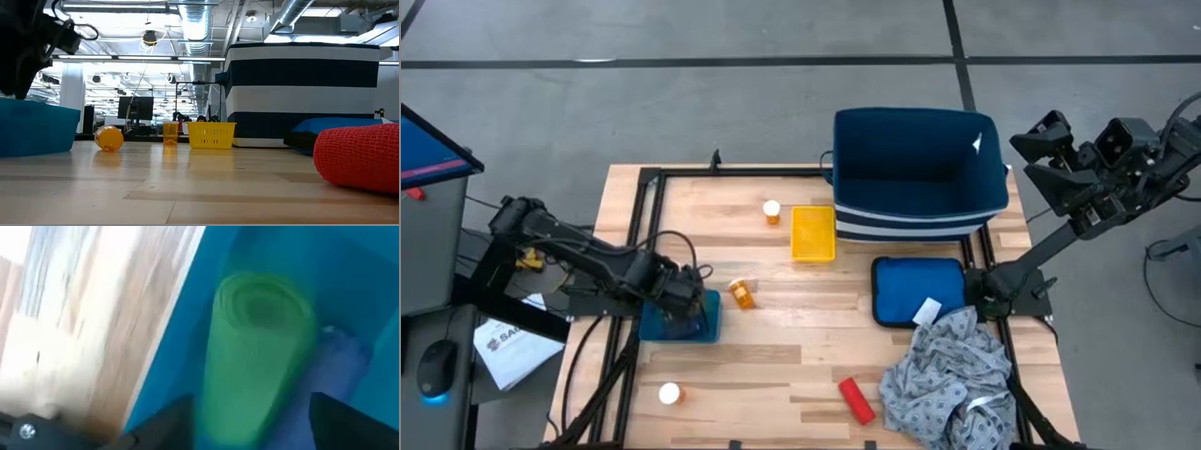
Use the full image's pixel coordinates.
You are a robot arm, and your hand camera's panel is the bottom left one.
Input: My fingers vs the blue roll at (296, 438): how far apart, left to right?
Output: My estimate is 2.9 cm to the right.
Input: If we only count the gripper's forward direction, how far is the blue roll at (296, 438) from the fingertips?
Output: 5.1 cm from the fingertips.
